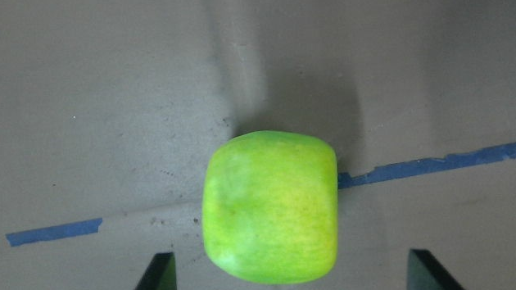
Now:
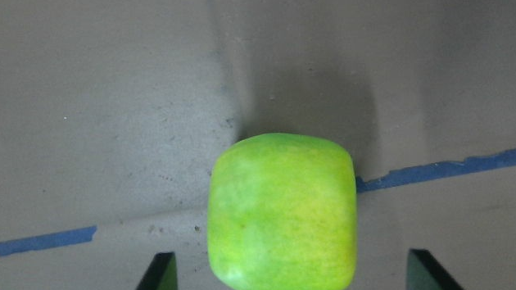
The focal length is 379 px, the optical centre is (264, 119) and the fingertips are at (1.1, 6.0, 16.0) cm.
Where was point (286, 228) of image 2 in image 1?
[272, 215]
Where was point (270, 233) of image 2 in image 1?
[258, 218]
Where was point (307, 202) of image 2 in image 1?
[291, 191]
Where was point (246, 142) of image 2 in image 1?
[239, 138]
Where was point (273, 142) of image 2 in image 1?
[263, 139]
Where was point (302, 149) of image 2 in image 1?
[288, 144]
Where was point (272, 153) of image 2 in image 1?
[261, 148]
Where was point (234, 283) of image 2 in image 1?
[226, 266]
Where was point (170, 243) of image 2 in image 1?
[171, 234]
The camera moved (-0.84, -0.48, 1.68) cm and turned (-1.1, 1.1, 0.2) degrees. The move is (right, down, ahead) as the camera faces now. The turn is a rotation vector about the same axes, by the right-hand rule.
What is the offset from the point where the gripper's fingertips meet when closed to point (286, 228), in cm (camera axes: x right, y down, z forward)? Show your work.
Match in image 1: (272, 215)
Lens distortion: small
Without the rotation = (272, 215) rotated by (1.1, -1.1, -0.2) degrees = (265, 207)
Parallax in x = 265 - 286 = -21 px
Pixels from centre = 265 - 264 = 1 px
Depth = (focal length × move right - pixels from centre × move ahead) / parallax = (379 × (-0.84) - 1 × 1.68) / (-21) = (-318.36 - 1.68) / (-21) = -320.04 / (-21) = 15.2 cm
Right of the camera = (x - centre x) × depth / focal length = (286 - 264) × 15.2 / 379 = 0.9 cm
Down from the camera = (y - centre y) × depth / focal length = (228 - 119) × 15.2 / 379 = 4.4 cm
Offset = (right, down, depth) - fingertips = (0.9, 4.4, 15.2) - (1.1, 6.0, 16.0) = (-0.2, -1.6, -0.8) cm
Between the fingers? maybe
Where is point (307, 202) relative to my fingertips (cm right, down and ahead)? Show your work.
Match in image 1: (291, 191)
Lens distortion: small
Without the rotation = (291, 191) rotated by (1.1, -1.1, -0.2) degrees = (284, 183)
Parallax in x = 284 - 307 = -23 px
Pixels from centre = 284 - 264 = 20 px
Depth = (focal length × move right - pixels from centre × move ahead) / parallax = (379 × (-0.84) - 20 × 1.68) / (-23) = (-318.36 - 33.6) / (-23) = -351.96 / (-23) = 15.3 cm
Right of the camera = (x - centre x) × depth / focal length = (307 - 264) × 15.3 / 379 = 1.7 cm
Down from the camera = (y - centre y) × depth / focal length = (202 - 119) × 15.3 / 379 = 3.4 cm
Offset = (right, down, depth) - fingertips = (1.7, 3.4, 15.3) - (1.1, 6.0, 16.0) = (0.6, -2.6, -0.7) cm
Between the fingers? no
